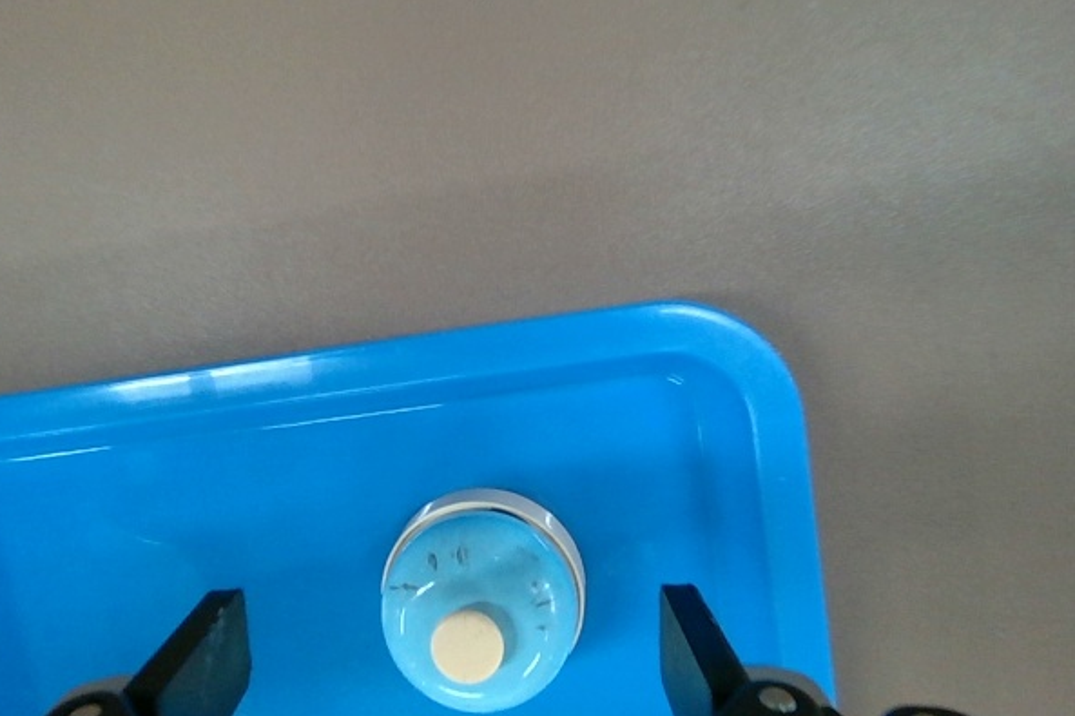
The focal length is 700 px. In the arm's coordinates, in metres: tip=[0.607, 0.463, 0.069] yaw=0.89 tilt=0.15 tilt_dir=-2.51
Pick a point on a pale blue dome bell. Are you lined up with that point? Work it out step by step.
Pale blue dome bell: at (484, 568)
Going straight down, the gripper lands at: (476, 546)
Error right in the image ≈ 0.003 m
Error up in the image ≈ -0.005 m
Image right, in the arm's axes = (cos(yaw), sin(yaw)) = (cos(0.89), sin(0.89)) = (0.629, 0.777)
Image up, in the arm's axes = (-sin(yaw), cos(yaw)) = (-0.777, 0.629)
Move = error right × image right + error up × image up = 0.003 × (0.629, 0.777) + (-0.005) × (-0.777, 0.629) = (0.006, -0.001) m
Target = tip + move = (0.607, 0.463) + (0.006, -0.001) = (0.613, 0.462) m
Distance to move = √(0.006² + (-0.001)²) = 0.006 m
Lined up (within 0.02 m)? 0.006 < 0.02, so yes
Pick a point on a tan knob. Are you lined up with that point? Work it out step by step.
Tan knob: at (468, 638)
Going straight down, the gripper lands at: (476, 546)
Error right in the image ≈ -0.001 m
Error up in the image ≈ -0.021 m
Image right, in the arm's axes = (cos(yaw), sin(yaw)) = (cos(0.89), sin(0.89)) = (0.629, 0.777)
Image up, in the arm's axes = (-sin(yaw), cos(yaw)) = (-0.777, 0.629)
Move = error right × image right + error up × image up = -0.001 × (0.629, 0.777) + (-0.021) × (-0.777, 0.629) = (0.016, -0.014) m
Target = tip + move = (0.607, 0.463) + (0.016, -0.014) = (0.623, 0.449) m
Distance to move = √(0.016² + (-0.014)²) = 0.021 m
Lined up (within 0.02 m)? 0.021 ≥ 0.02, so no
